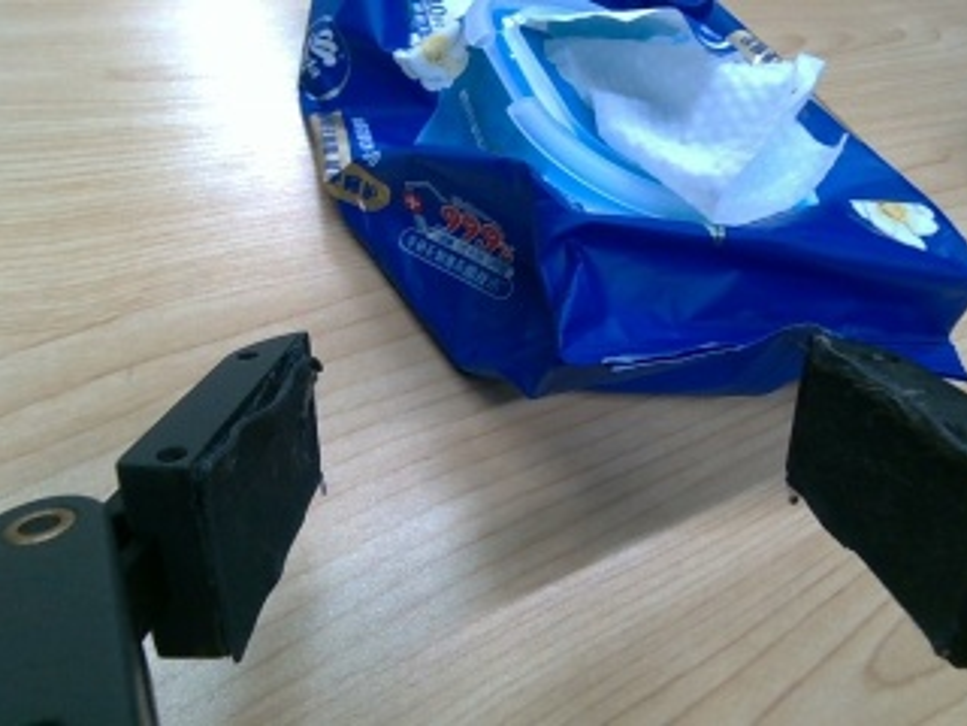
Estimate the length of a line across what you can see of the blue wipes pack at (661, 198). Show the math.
Physical size ≈ 14.1 cm
Edge pixels: (333, 198), (926, 198)
Size in pixels = 926 - 333 = 593 px
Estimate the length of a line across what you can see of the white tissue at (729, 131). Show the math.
Physical size ≈ 6.1 cm
Edge pixels: (584, 99), (834, 155)
Size in pixels = √((834 - 584)² + (155 - 99)²) = 256 px
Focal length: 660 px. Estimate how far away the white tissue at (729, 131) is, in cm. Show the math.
Depth = focal length × physical size / size in pixels = 660 × 6.1 / 256 = 15.7 cm
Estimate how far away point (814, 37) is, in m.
0.326
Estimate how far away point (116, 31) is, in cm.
20.4
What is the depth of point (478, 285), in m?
0.141
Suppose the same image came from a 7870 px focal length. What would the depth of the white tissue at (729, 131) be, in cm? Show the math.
Depth = focal length × physical size / size in pixels = 7870 × 6.1 / 256 = 187.5 cm
